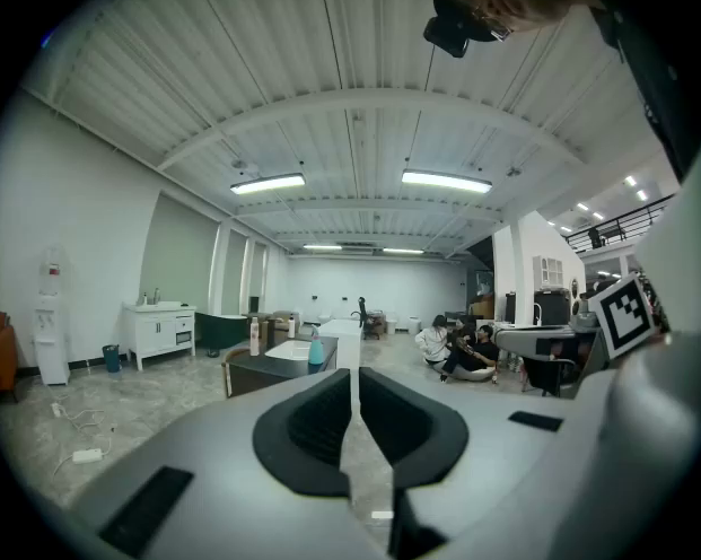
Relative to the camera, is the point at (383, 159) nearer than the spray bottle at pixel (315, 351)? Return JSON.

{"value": false}

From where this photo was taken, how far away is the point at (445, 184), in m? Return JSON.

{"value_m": 1.766}

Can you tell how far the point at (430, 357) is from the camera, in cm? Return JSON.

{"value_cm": 245.6}

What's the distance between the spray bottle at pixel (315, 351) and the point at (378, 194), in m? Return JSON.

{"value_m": 2.677}

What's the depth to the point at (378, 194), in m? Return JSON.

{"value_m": 2.686}

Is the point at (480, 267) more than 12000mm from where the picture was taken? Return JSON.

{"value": false}

